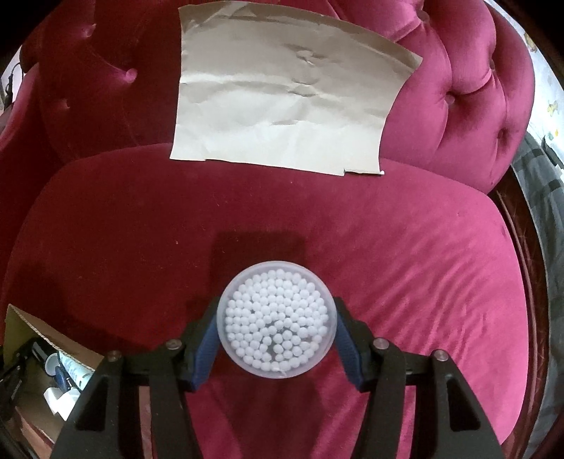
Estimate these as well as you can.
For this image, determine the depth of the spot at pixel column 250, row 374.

164mm.

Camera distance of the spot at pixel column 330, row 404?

154mm.

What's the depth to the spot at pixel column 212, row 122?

255mm.

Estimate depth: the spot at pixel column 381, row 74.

197mm.

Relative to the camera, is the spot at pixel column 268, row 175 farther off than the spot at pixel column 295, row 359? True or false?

True.

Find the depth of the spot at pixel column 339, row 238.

229mm.

